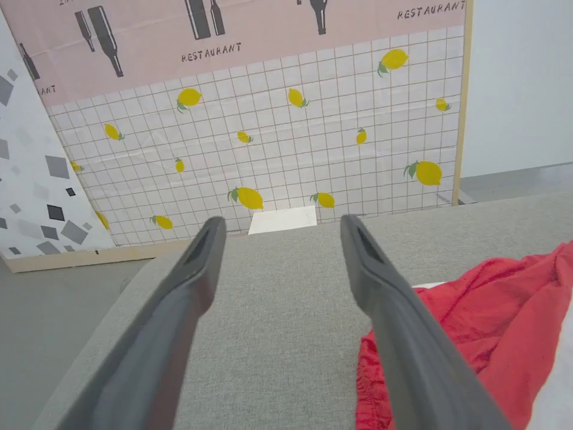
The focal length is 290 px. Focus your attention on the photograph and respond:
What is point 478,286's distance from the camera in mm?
255

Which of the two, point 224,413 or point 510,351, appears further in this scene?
point 224,413

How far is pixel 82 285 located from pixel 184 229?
0.468 metres

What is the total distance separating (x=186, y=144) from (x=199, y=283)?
0.924m

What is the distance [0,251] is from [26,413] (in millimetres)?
844

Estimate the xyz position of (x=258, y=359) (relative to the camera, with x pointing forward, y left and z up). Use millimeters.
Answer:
(288, 28, -141)

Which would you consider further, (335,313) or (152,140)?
(152,140)

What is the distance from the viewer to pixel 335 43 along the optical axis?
77.8cm

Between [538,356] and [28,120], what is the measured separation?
1288mm

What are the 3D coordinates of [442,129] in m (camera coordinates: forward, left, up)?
(0.889, -0.472, 0.261)

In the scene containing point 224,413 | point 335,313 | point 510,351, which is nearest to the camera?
point 510,351

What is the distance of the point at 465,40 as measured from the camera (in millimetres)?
774

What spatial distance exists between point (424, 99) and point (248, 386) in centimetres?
87.8

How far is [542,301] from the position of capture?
22.7 centimetres

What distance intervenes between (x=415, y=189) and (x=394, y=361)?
101.5cm

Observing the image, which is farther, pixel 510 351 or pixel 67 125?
pixel 67 125

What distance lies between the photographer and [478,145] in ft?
3.598

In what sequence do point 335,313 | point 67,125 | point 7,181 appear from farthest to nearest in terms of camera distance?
1. point 7,181
2. point 67,125
3. point 335,313

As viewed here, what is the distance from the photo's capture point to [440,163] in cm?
94.2

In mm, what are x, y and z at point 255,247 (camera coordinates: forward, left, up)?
(468, 50, -51)

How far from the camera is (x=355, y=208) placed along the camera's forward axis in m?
1.024

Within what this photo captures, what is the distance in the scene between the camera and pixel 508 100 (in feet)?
3.332

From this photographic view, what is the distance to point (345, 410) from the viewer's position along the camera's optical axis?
0.236 meters
